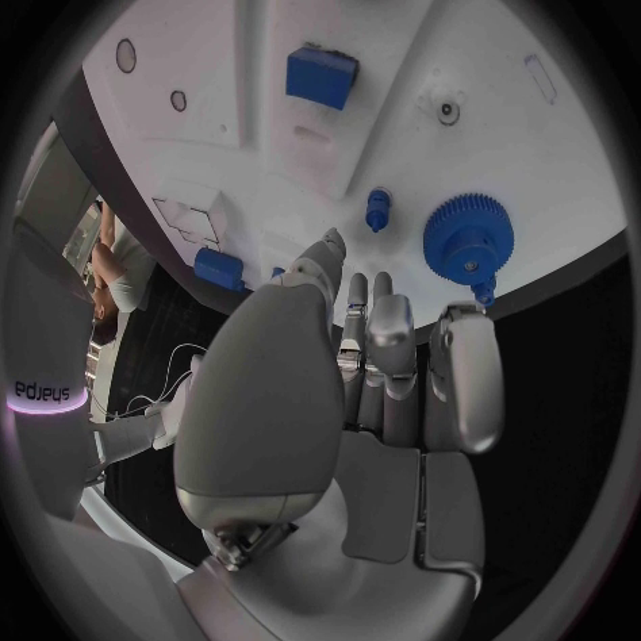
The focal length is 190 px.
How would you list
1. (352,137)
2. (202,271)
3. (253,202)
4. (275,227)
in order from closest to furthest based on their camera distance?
(352,137) < (253,202) < (275,227) < (202,271)

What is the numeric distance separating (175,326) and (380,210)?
1.172 metres

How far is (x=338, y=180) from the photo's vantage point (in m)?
0.090

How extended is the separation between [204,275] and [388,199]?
21.2 centimetres

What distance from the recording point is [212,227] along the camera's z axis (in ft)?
0.434

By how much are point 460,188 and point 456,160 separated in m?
0.015

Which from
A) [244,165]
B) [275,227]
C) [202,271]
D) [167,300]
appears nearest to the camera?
[244,165]

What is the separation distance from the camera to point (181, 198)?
0.369ft

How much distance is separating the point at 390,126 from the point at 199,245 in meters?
0.233

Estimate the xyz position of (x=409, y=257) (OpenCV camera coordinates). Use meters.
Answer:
(0.071, -0.041, 0.134)

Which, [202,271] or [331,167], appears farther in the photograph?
[202,271]

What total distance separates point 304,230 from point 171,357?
1.139 m

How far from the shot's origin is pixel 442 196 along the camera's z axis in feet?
0.269

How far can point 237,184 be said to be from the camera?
0.114 meters

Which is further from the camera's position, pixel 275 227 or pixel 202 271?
pixel 202 271

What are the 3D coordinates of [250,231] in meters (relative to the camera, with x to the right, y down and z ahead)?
(-0.067, -0.068, 0.161)

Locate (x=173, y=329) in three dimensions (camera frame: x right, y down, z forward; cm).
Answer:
(-85.2, 3.7, 86.2)

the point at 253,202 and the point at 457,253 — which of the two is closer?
the point at 457,253

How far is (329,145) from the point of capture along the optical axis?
0.245 feet

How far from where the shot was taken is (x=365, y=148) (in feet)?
0.254

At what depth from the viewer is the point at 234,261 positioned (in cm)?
20.2

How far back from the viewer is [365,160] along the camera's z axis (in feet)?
0.274

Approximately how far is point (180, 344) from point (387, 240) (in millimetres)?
1169
